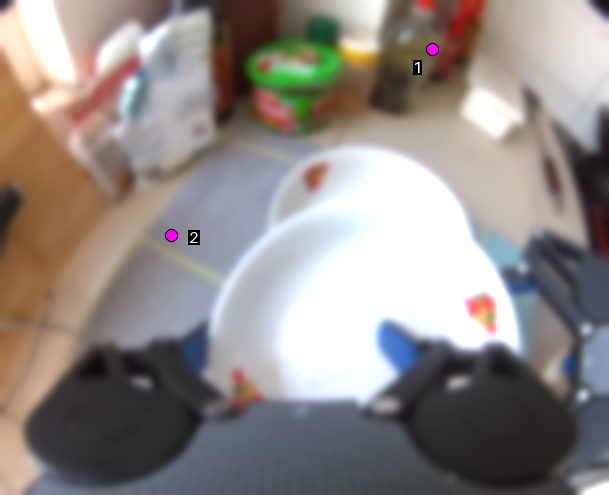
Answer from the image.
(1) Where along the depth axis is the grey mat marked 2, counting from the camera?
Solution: 245mm
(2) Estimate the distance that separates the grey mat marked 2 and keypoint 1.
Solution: 361mm
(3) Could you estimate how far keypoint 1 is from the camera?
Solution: 250mm
